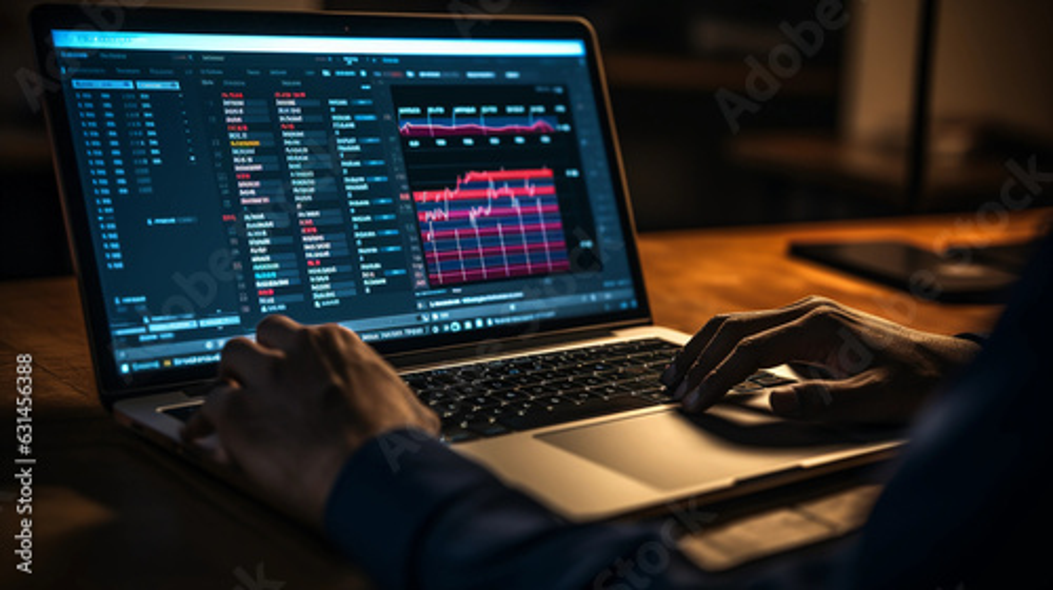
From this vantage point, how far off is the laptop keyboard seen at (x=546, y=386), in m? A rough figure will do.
0.71 m

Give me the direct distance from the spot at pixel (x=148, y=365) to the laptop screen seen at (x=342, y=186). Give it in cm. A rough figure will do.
13 cm

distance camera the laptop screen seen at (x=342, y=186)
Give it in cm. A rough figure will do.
76 cm

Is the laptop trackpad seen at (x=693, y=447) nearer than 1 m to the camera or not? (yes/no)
Yes

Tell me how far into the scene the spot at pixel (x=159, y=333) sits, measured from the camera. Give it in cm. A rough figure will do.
70 cm

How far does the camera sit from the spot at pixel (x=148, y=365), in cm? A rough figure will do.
70 cm

